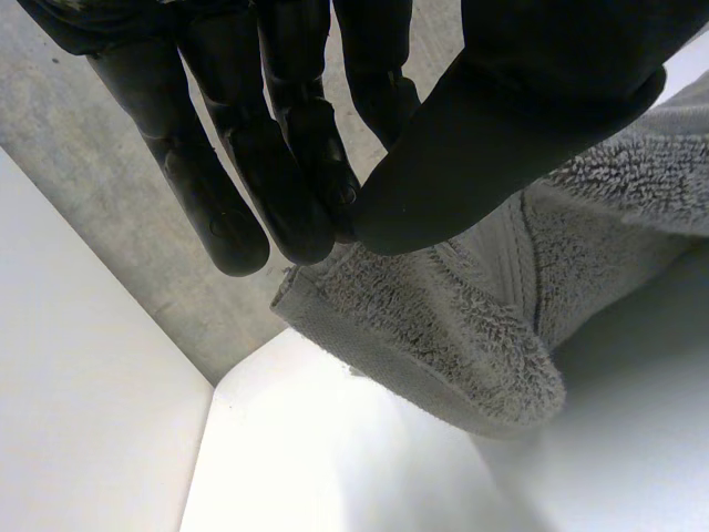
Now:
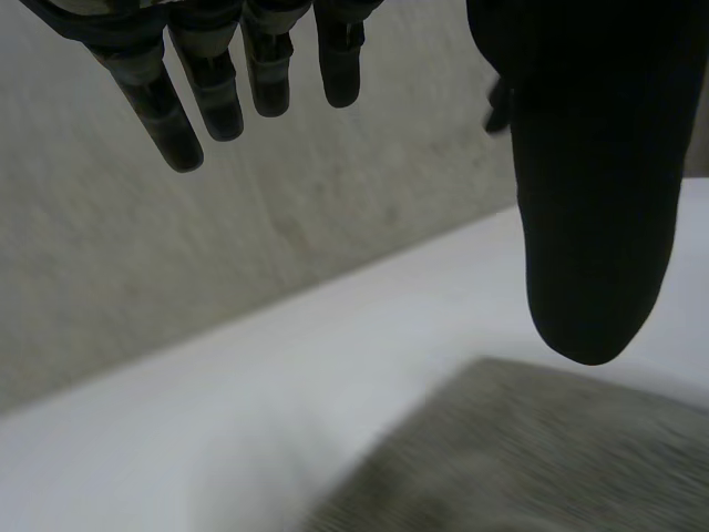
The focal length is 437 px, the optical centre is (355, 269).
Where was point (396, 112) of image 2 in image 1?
out of view
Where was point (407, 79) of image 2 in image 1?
out of view
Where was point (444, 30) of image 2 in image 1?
out of view
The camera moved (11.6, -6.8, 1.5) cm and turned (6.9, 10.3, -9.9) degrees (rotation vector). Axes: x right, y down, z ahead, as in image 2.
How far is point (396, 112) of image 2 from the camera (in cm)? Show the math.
Same point in image 1: out of view, so can't triangulate
Estimated depth ≈ 69.9 cm
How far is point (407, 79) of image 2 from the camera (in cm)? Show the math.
Same point in image 1: out of view, so can't triangulate
Estimated depth ≈ 69.7 cm
